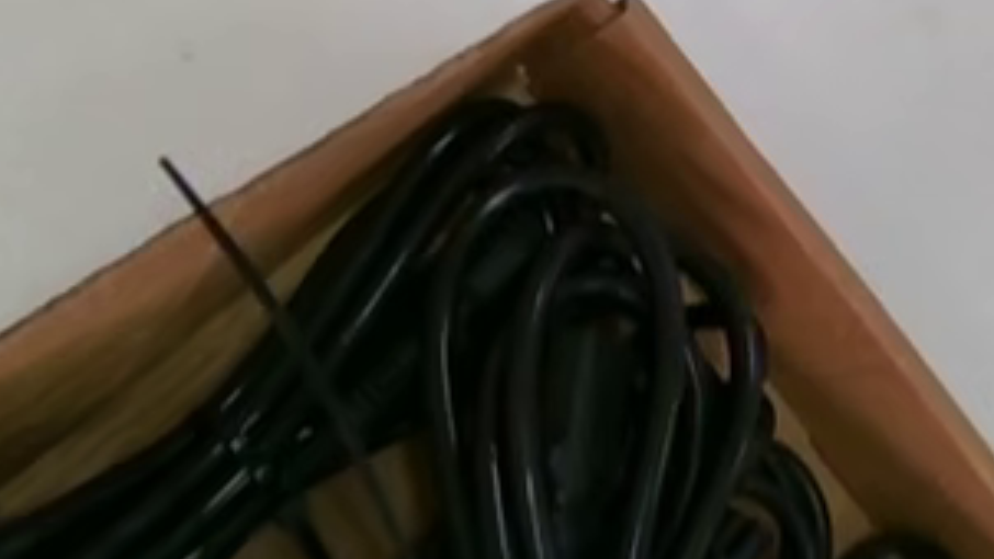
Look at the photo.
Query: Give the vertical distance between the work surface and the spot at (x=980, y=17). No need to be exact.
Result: Its height is 0 centimetres.
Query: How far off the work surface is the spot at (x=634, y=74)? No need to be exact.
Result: It's 5 centimetres up.
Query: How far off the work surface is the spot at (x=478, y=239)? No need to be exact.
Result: It's 4 centimetres up.
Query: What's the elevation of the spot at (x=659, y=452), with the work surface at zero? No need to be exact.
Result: It's 6 centimetres up.
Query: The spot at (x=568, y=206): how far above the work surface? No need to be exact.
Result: Its height is 4 centimetres.
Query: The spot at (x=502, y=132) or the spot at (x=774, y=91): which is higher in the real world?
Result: The spot at (x=502, y=132) is higher.
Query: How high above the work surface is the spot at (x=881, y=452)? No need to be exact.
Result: Its height is 3 centimetres.
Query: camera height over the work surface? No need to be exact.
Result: It's 28 centimetres up.
